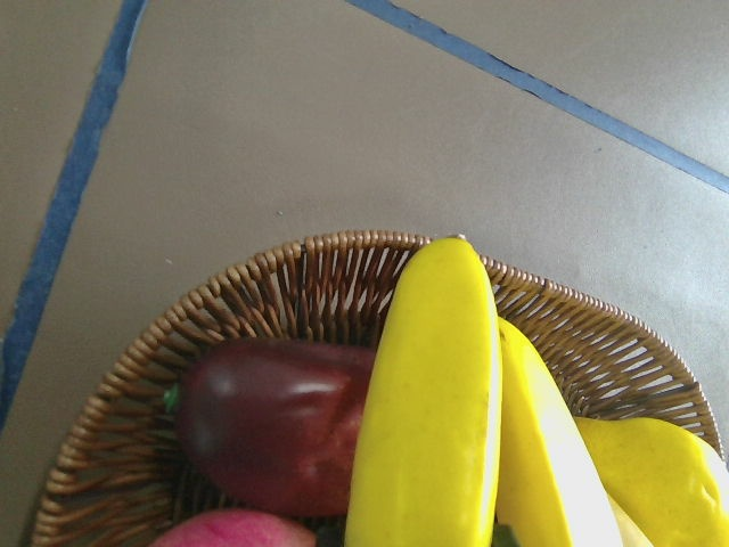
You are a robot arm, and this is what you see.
Point 123,410 or point 588,145: which one is nearer the camera? Reply in plain English.
Answer: Comparing point 123,410 with point 588,145, the nearer to the camera is point 123,410.
Point 406,447 or point 658,450: which one is nearer the camera? Reply in plain English.
Answer: Comparing point 406,447 with point 658,450, the nearer to the camera is point 406,447.
Is the gap between the camera and point 378,308 smaller than 40 cm? Reply YES or NO.
Answer: YES
I'd like the distance from the camera to point 370,65. Reply in plain English.
Answer: The depth at point 370,65 is 24.9 cm.
How far into the scene is point 292,147, counting from the camera? Reply in plain English.
Answer: Point 292,147 lies at roughly 23.5 cm from the camera.
